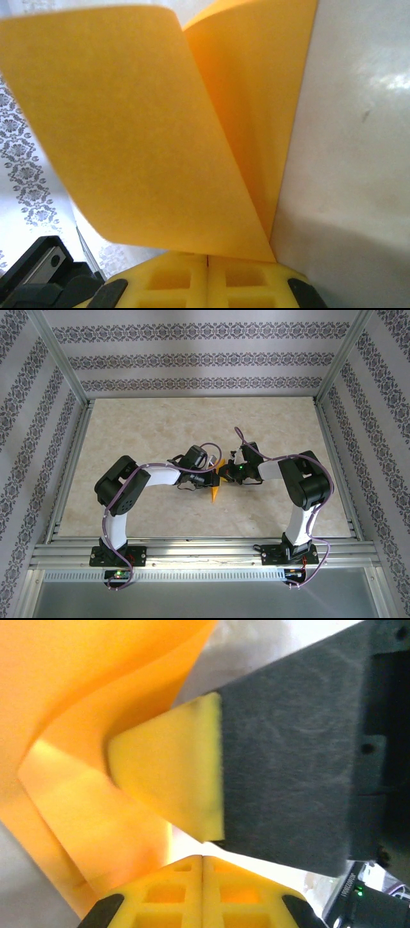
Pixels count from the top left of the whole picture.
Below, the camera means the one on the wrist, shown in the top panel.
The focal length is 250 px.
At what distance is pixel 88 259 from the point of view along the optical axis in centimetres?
63.4

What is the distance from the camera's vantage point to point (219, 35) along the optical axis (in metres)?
0.061

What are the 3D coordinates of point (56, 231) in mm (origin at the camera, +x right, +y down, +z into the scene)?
(-399, 200, 670)

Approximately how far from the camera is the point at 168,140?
0.056m

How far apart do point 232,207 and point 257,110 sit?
2.5 cm

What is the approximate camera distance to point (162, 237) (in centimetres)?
7.0

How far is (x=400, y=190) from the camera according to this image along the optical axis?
0.042 meters

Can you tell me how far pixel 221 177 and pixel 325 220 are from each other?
0.082ft

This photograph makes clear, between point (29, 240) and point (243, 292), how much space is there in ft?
2.493

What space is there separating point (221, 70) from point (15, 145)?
27.41 inches

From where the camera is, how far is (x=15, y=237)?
0.618 metres

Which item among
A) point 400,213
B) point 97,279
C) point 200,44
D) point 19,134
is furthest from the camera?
point 19,134

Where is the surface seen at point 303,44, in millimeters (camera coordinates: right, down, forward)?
(19, -22, 48)

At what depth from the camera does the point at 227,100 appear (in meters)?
0.066

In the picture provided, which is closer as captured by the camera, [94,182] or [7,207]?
[94,182]

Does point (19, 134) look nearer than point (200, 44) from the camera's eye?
No

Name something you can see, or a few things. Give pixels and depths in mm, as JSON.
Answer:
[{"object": "paper", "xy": [128, 128], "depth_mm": 56}]

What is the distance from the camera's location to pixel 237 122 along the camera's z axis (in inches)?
2.61
